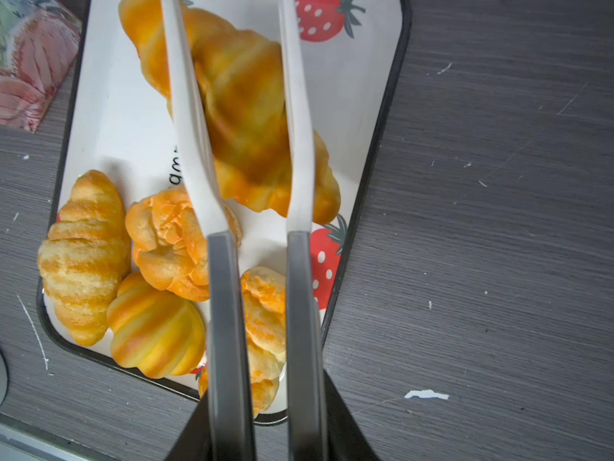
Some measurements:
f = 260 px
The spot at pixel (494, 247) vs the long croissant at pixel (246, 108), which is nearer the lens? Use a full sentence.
For the spot at pixel (494, 247) versus the long croissant at pixel (246, 108), closer to the camera is the long croissant at pixel (246, 108).
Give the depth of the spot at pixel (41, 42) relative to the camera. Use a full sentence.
The spot at pixel (41, 42) is at a depth of 18.7 centimeters.
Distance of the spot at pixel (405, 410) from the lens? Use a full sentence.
Judging by eye, the spot at pixel (405, 410) is 23.3 centimeters from the camera.
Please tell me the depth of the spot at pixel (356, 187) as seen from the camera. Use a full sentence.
Judging by eye, the spot at pixel (356, 187) is 21.4 centimeters from the camera.
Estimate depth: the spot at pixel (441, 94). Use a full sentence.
The spot at pixel (441, 94) is at a depth of 22.1 centimeters.
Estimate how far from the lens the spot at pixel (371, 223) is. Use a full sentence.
The spot at pixel (371, 223) appears at a camera distance of 22.5 centimeters.
